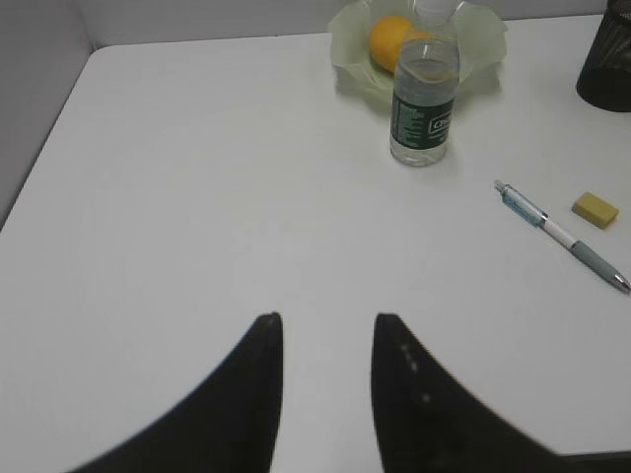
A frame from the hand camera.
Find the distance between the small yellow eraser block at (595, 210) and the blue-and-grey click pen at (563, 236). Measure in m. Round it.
Around 0.05 m.
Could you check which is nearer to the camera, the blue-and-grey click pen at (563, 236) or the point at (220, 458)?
The point at (220, 458).
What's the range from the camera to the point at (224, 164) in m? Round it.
Around 0.52 m.
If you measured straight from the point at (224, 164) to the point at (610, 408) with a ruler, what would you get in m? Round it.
Around 0.40 m.
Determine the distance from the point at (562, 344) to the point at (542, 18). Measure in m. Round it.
Around 0.51 m.
